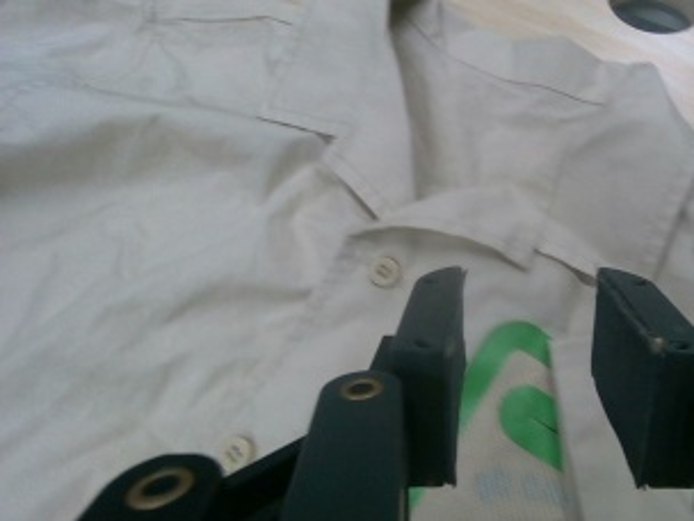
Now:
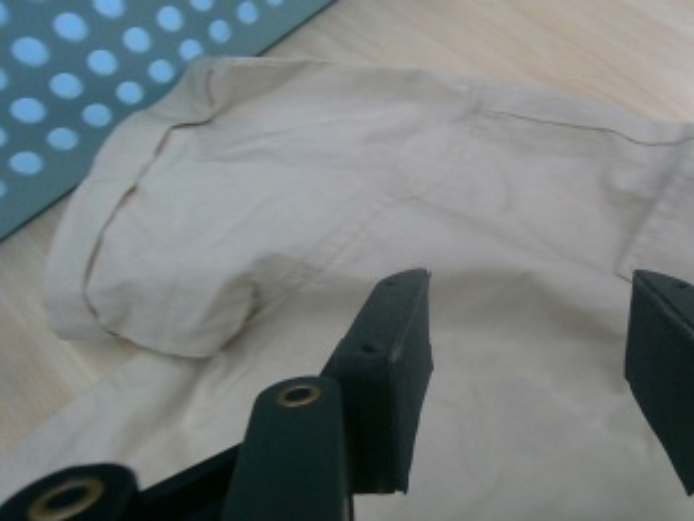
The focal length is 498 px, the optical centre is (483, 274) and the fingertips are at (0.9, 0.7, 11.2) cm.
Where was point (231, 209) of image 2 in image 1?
out of view
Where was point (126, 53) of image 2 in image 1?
out of view
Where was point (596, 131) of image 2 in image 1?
[258, 21]
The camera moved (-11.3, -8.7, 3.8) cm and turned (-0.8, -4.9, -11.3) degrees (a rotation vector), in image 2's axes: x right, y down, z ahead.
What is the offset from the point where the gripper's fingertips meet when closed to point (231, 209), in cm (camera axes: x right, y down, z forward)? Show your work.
Same point in image 1: out of view, so can't triangulate
Depth by eye ≈ 16.3 cm
Right of the camera = (x − centre x) × depth / focal length = (231 − 483) × 16.3 / 498 = -8.2 cm
Down from the camera = (y − centre y) × depth / focal length = (209 − 274) × 16.3 / 498 = -2.1 cm
Offset = (right, down, depth) − fingertips = (-8.2, -2.1, 16.3) − (0.9, 0.7, 11.2) = (-9.1, -2.8, 5.1) cm
If I closed now, would that point be between the fingertips? no
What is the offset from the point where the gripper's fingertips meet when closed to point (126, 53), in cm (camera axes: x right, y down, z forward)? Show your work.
Same point in image 1: out of view, so can't triangulate
Depth by eye ≈ 18.7 cm
Right of the camera = (x − centre x) × depth / focal length = (126 − 483) × 18.7 / 498 = -13.4 cm
Down from the camera = (y − centre y) × depth / focal length = (53 − 274) × 18.7 / 498 = -8.3 cm
Offset = (right, down, depth) − fingertips = (-13.4, -8.3, 18.7) − (0.9, 0.7, 11.2) = (-14.3, -9.0, 7.5) cm
If I closed now, would that point be between the fingertips? no
